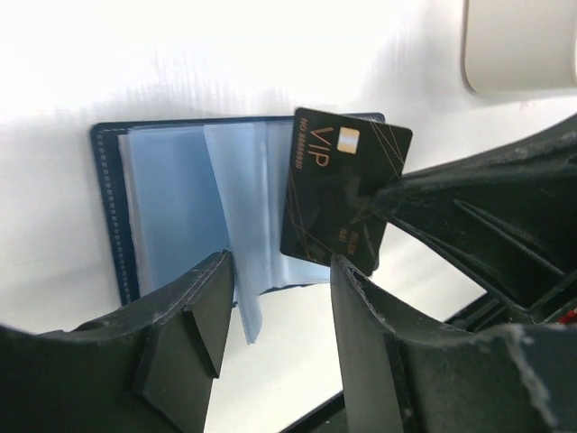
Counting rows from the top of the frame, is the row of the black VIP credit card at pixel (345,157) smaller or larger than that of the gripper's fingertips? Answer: smaller
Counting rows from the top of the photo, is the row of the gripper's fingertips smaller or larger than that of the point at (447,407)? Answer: smaller
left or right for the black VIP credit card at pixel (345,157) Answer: right
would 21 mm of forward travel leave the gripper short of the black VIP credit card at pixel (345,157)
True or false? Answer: true
